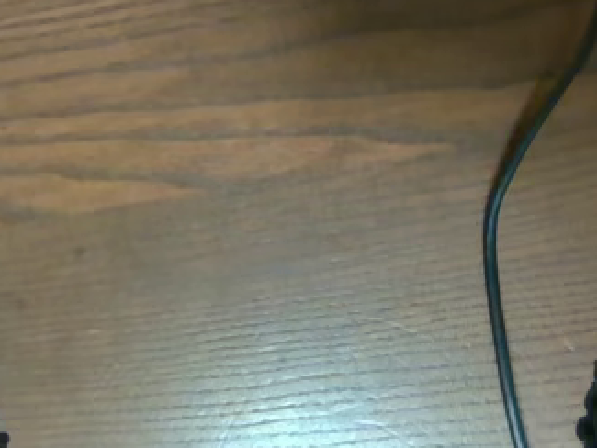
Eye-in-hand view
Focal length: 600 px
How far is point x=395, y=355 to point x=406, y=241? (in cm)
4 cm
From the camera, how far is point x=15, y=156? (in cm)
26 cm
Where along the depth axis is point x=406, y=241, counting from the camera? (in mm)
237 mm
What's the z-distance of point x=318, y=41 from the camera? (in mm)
242 mm
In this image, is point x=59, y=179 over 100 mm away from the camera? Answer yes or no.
yes
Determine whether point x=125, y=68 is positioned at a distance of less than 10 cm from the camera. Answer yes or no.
no
